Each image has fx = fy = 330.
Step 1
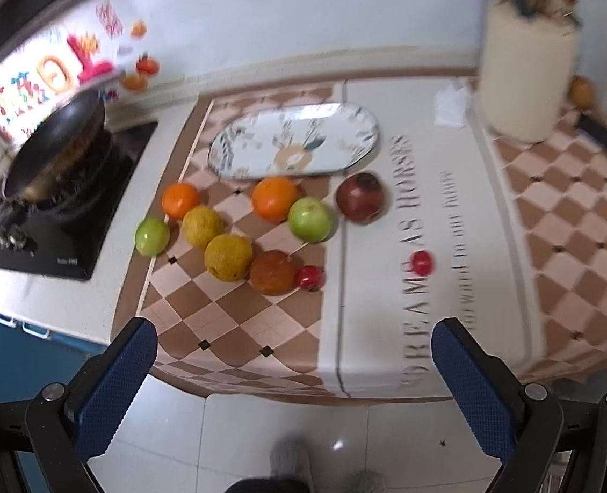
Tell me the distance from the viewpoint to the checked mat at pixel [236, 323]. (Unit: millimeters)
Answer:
The camera depth at the checked mat at pixel [236, 323] is 405mm.
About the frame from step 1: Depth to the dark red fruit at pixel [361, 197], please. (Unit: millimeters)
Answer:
The camera's distance to the dark red fruit at pixel [361, 197] comes out to 397mm.
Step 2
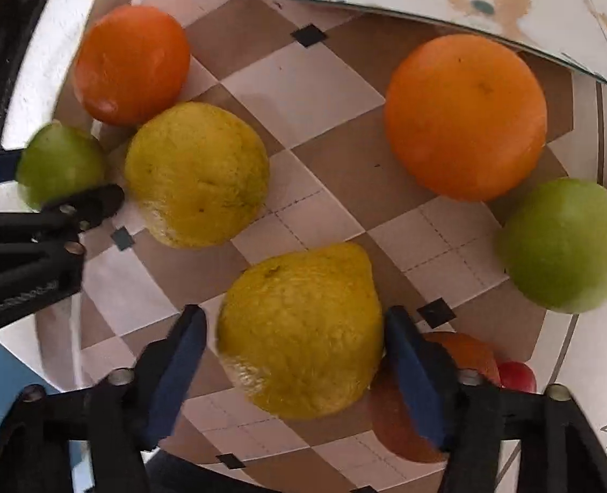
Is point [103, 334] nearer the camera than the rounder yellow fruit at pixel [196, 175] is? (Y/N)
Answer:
N.
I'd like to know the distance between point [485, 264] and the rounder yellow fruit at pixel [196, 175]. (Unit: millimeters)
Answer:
Measured point to point, point [485, 264] and the rounder yellow fruit at pixel [196, 175] are 128mm apart.
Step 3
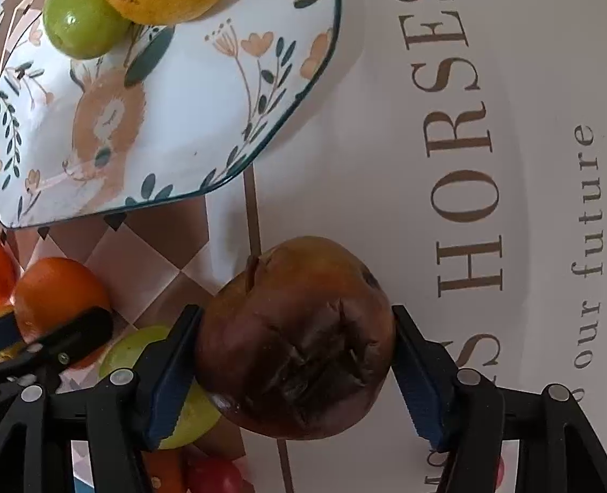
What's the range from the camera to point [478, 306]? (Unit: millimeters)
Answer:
The camera sees point [478, 306] at a depth of 121mm.
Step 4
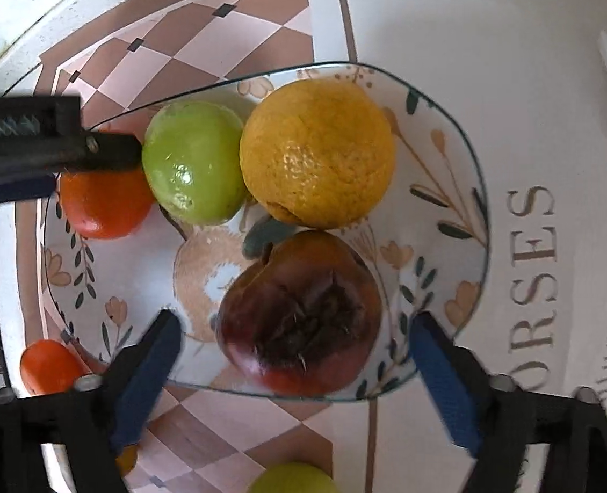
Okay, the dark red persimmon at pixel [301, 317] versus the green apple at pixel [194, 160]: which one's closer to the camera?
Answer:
Between the dark red persimmon at pixel [301, 317] and the green apple at pixel [194, 160], the one closer to the camera is the dark red persimmon.
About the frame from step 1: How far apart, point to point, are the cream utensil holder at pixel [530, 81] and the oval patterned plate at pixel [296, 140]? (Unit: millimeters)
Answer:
The real-world distance between the cream utensil holder at pixel [530, 81] and the oval patterned plate at pixel [296, 140] is approximately 390mm.
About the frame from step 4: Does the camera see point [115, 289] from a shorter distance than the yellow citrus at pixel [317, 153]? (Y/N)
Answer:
N.
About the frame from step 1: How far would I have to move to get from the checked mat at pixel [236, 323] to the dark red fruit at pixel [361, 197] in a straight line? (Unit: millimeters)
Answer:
The distance of the checked mat at pixel [236, 323] from the dark red fruit at pixel [361, 197] is about 219mm.
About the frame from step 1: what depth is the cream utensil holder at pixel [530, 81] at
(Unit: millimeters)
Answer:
The z-distance from the camera to the cream utensil holder at pixel [530, 81] is 350mm.
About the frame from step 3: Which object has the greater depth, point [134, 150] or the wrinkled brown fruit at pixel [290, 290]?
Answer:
From the camera's viewpoint, the farther of point [134, 150] and the wrinkled brown fruit at pixel [290, 290] is point [134, 150].
